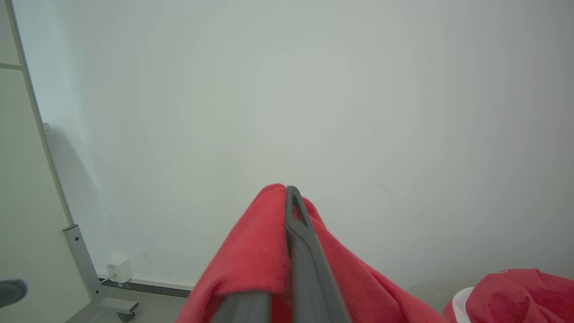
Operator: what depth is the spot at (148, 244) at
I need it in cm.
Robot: About 85.3 cm from the camera.
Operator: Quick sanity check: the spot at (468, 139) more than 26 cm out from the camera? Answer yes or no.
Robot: yes
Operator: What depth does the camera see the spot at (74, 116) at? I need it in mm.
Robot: It's roughly 774 mm from the lens.
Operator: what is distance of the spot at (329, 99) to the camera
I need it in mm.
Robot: About 553 mm.
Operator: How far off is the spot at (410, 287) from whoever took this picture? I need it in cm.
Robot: Somewhere near 63.7 cm.
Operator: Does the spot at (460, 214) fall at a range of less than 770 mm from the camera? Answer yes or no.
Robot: yes
